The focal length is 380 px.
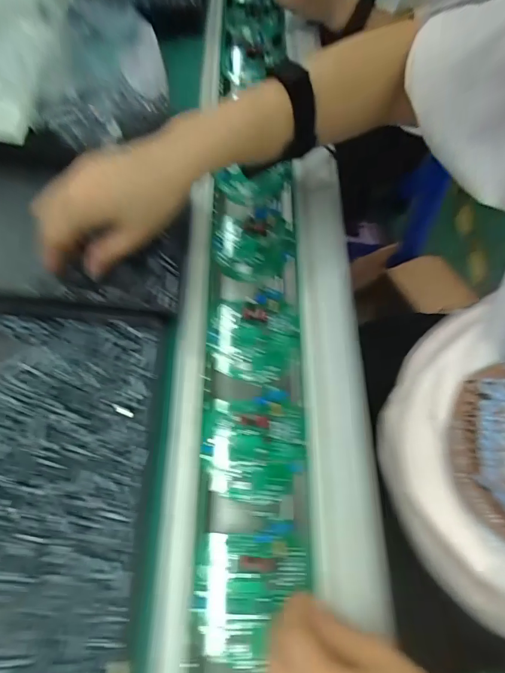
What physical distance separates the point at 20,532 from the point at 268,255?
315mm

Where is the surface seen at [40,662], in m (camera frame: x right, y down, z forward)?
(-0.132, 0.203, 0.238)

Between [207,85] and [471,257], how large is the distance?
3.701 ft

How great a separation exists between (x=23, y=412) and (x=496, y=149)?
409 millimetres

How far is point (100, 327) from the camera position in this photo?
32.4 centimetres

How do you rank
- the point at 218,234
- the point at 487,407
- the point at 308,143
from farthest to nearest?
1. the point at 218,234
2. the point at 308,143
3. the point at 487,407

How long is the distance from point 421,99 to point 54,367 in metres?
0.40

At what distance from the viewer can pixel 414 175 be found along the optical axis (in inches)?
37.84

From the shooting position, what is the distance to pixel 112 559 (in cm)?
26.2

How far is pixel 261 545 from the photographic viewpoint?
295 millimetres

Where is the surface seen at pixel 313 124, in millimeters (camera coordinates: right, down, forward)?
(55, -191, 344)

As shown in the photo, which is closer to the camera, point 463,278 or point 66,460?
point 66,460

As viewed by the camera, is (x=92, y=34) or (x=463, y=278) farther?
(x=463, y=278)

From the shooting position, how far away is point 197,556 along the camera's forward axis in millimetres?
291

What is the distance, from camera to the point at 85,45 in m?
0.38

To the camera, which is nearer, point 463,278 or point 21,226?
point 21,226

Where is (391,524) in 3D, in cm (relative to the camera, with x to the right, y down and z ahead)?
(14.1, 19.2, 39.0)

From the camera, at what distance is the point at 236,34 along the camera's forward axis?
1.799 feet

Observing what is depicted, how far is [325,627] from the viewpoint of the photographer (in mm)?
236

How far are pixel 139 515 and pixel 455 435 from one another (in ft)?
0.83

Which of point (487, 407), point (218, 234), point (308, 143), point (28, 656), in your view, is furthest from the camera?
point (218, 234)

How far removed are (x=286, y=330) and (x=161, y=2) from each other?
543 millimetres

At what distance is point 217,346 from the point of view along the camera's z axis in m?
0.36
